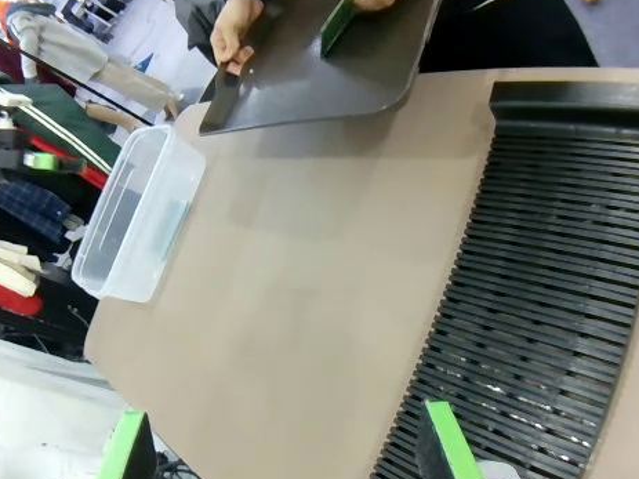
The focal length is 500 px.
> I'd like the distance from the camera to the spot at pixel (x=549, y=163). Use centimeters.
I'd estimate 43.5 cm.
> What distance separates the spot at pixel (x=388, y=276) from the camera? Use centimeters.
That's 53.7 cm.
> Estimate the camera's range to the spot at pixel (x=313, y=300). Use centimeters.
Estimated at 59.7 cm.
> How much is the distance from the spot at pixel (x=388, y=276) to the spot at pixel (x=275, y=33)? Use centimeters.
~44.6 cm
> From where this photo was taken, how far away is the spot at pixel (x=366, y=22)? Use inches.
I'd say 22.8 in.
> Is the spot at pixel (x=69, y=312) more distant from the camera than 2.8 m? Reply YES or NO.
NO
